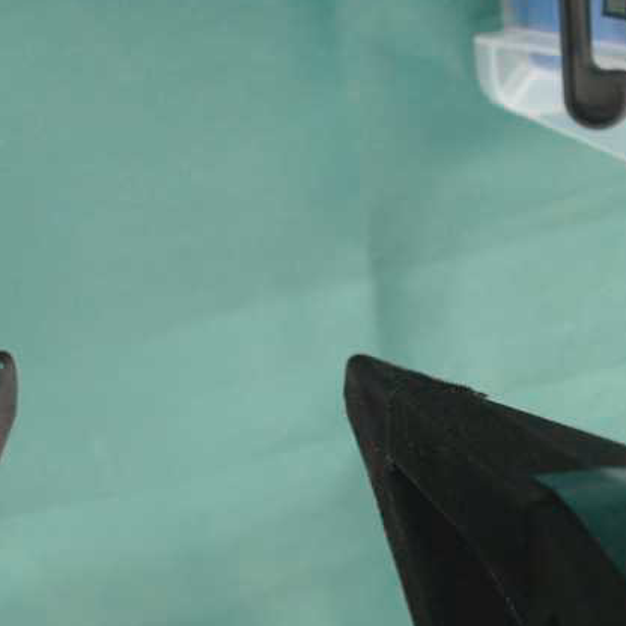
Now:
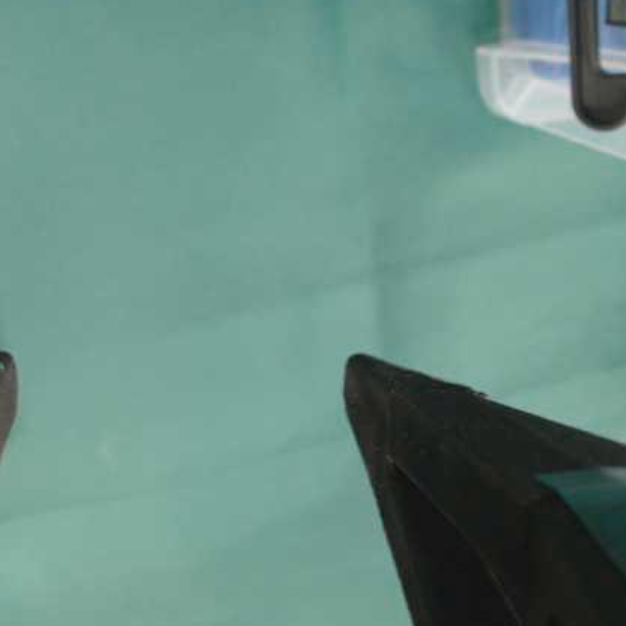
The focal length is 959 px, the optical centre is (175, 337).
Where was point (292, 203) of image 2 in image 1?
[285, 200]
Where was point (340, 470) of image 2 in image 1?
[339, 469]
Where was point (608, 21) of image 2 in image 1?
[605, 13]
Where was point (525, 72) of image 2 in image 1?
[525, 63]
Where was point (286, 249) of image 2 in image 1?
[279, 246]
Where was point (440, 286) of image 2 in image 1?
[440, 283]
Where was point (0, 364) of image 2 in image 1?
on the gripper
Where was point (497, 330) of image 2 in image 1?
[501, 327]
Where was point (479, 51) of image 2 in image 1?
[477, 40]
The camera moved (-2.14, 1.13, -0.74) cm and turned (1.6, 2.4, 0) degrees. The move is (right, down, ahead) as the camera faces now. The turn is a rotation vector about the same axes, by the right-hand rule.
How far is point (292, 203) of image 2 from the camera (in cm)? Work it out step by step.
Same point in image 1: (285, 200)
Lens distortion: small
With the camera's turn undone = (285, 200) rotated by (-1.6, -2.4, 0) degrees = (244, 228)
Parallax in x = 244 - 292 = -48 px
Pixels from centre = 244 - 175 = 69 px
Depth = (focal length * move right - pixels from centre * move ahead) / parallax = (959 * (-2.14) - 69 * (-0.74)) / (-48) = (-2052.26 - (-51.06)) / (-48) = -2001.2 / (-48) = 41.7 cm
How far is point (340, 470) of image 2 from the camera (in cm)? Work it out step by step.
Same point in image 1: (339, 469)
Lens distortion: small
With the camera's turn undone = (339, 469) rotated by (-1.6, -2.4, 0) degrees = (299, 495)
Parallax in x = 299 - 340 = -41 px
Pixels from centre = 299 - 175 = 124 px
Depth = (focal length * move right - pixels from centre * move ahead) / parallax = (959 * (-2.14) - 124 * (-0.74)) / (-41) = (-2052.26 - (-91.76)) / (-41) = -1960.5 / (-41) = 47.8 cm
